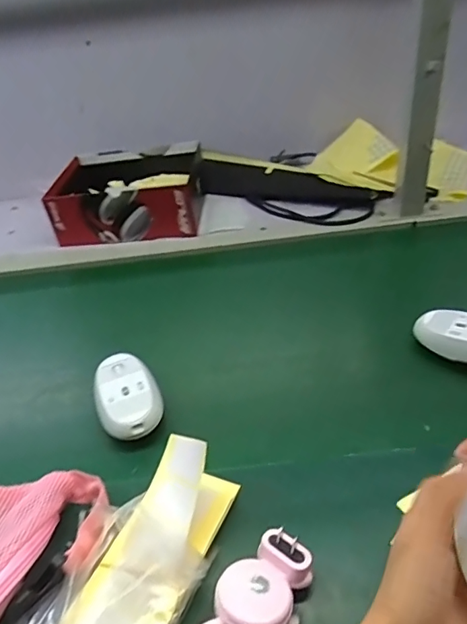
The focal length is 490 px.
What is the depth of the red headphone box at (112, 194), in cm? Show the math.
Edges: (42, 203), (200, 188)
Real size ≈ 27.7 cm
Apparent size = √((200 − 42)² + (203 − 188)²) = 159 px
Depth = focal length × real size ÷ apparent size = 490 × 27.7 ÷ 159 = 85.4 cm
